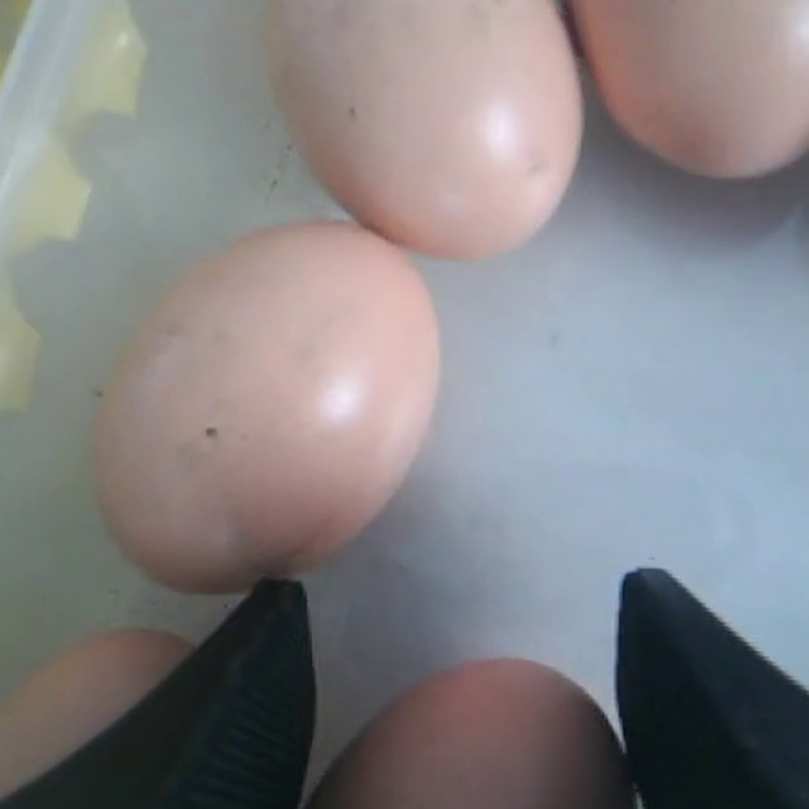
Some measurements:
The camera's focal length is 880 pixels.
I need to know whether the single egg at 472,763 is less than 60 mm from the hand's fingertips.
Options: Yes | No
Yes
